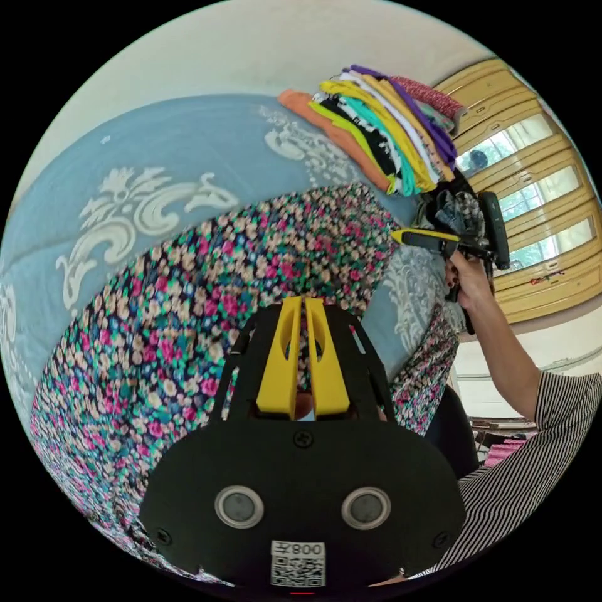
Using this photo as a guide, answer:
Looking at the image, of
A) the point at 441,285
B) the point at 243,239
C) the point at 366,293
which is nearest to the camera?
the point at 243,239

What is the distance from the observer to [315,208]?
10.17 inches

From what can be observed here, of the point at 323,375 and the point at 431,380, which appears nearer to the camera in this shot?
the point at 323,375

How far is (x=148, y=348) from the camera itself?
4.95 inches

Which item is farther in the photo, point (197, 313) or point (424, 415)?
point (424, 415)

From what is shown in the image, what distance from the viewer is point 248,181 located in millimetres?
219

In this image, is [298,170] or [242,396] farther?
[298,170]

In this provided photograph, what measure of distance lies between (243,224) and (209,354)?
155 mm

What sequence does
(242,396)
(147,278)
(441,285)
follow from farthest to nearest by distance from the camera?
(441,285) → (147,278) → (242,396)

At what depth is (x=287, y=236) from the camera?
0.22 meters

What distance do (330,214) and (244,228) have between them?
15.2cm

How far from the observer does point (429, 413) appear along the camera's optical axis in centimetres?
28.8

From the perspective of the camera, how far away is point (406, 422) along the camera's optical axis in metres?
0.25

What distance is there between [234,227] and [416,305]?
37.7 centimetres

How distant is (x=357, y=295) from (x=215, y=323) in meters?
0.20

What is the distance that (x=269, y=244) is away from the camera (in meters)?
0.21

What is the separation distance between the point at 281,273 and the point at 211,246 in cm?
8.7

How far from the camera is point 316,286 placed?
226 millimetres

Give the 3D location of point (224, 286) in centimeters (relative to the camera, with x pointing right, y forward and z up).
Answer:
(-8.3, 17.4, 2.1)

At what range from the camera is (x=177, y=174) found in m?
0.17

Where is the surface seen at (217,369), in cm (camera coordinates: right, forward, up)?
(-8.3, 15.5, -6.1)

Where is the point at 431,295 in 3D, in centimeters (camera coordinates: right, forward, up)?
(33.5, 39.2, 2.9)

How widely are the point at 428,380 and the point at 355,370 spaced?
34.9 cm
